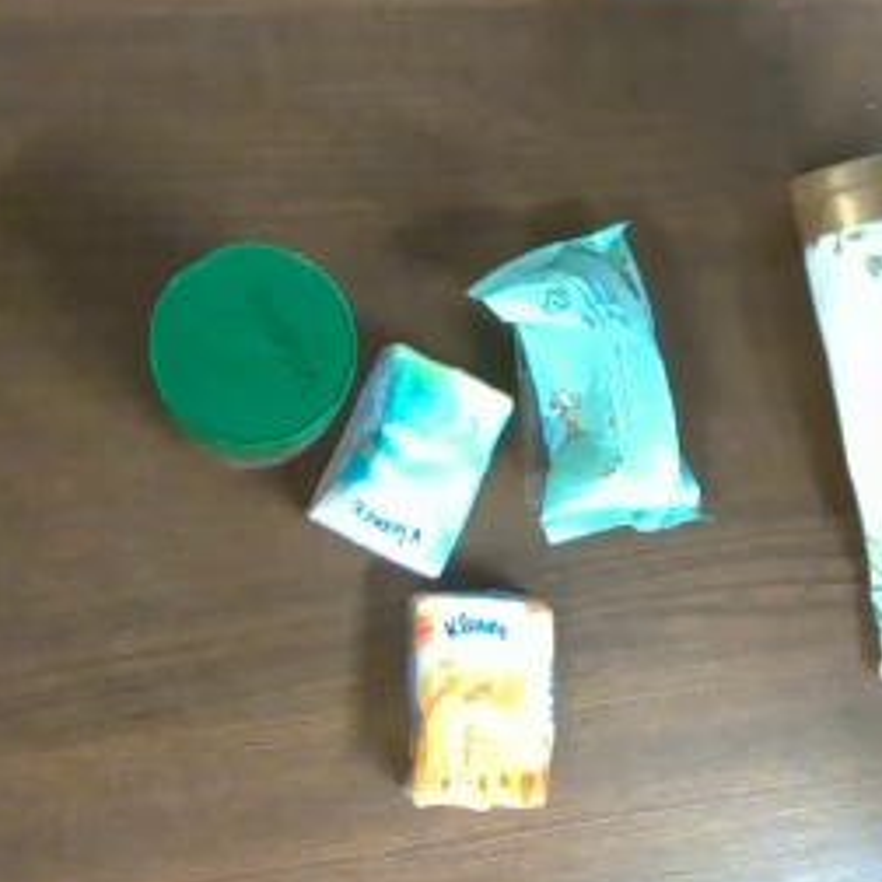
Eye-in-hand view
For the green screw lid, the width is 6.6 centimetres.
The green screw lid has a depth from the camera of 36.2 centimetres.
